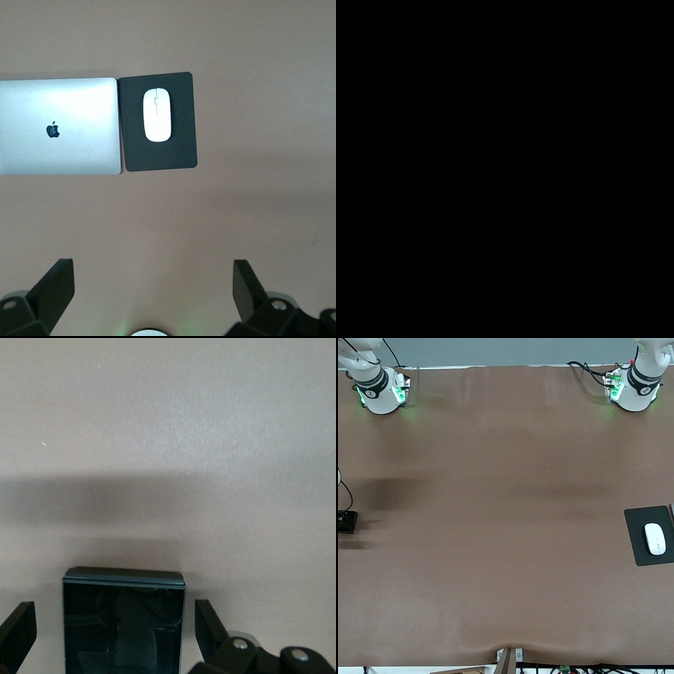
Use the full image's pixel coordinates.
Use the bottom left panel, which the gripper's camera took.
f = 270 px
Find the depth of the phone at (123, 632). No need to be exact.
6 inches

